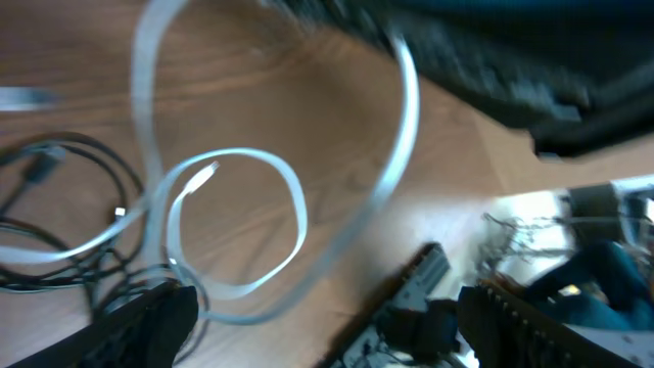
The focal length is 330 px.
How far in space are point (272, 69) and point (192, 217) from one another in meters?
0.244

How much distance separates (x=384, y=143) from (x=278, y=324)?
1.180 ft

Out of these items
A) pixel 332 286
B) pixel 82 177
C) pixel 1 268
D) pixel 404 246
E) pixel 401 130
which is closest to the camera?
pixel 1 268

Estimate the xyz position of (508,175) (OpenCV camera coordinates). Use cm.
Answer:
(46.3, -2.4, 85.3)

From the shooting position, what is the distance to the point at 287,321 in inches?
17.17

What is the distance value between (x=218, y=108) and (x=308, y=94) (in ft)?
0.500

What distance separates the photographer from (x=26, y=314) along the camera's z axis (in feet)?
0.934

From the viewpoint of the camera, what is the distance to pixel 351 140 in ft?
1.849

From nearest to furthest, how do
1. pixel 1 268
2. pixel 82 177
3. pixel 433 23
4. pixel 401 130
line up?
pixel 433 23 → pixel 1 268 → pixel 82 177 → pixel 401 130

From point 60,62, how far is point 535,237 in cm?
317.3

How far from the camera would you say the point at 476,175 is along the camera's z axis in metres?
0.809

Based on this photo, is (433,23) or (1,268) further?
(1,268)

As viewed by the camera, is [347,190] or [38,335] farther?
[347,190]

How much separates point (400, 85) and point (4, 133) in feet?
1.966

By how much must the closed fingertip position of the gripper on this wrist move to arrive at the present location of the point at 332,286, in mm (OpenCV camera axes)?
(6, 117, 395)

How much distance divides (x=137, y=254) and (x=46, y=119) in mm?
156

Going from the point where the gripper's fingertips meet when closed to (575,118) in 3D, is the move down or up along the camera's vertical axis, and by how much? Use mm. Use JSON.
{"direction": "up", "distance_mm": 47}

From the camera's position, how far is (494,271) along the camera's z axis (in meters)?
2.404

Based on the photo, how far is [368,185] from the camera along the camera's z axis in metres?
0.571

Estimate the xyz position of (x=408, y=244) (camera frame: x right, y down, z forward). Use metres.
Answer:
(0.145, 0.111, 0.610)

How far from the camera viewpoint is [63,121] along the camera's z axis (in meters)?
0.323

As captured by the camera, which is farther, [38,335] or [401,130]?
[401,130]

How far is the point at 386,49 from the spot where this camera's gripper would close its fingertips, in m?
0.069

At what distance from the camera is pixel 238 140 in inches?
17.16

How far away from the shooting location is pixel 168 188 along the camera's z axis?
14.68 inches

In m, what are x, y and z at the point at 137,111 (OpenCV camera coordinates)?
(-0.213, -0.080, 0.366)

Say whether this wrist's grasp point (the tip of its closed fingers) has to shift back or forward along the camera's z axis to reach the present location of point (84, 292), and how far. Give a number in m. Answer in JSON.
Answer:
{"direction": "forward", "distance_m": 0.216}
